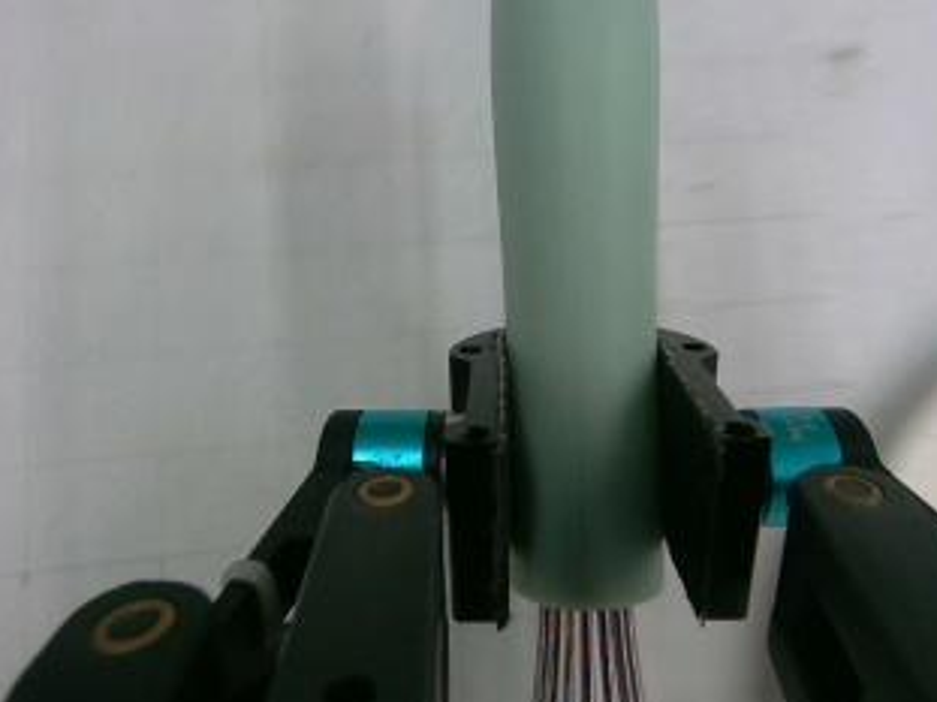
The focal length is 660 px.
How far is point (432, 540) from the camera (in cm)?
6.1
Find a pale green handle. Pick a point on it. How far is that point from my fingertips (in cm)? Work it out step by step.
Where the fingertips would meet: pixel (561, 398), depth ~ 11.2 cm
Pale green handle: pixel (573, 46), depth ~ 8.4 cm
Ahead = object depth - fingertip depth = 8.4 - 11.2 = -2.8 cm
Right of the fingertips ~ 0.0 cm
Down from the fingertips ~ -4.7 cm
Total distance = sqrt(ahead**2 + right**2 + down**2) = sqrt((-2.8)**2 + 0.0**2 + (-4.7)**2) = 5.5 cm
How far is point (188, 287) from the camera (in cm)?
13.6
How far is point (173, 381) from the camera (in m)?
0.13
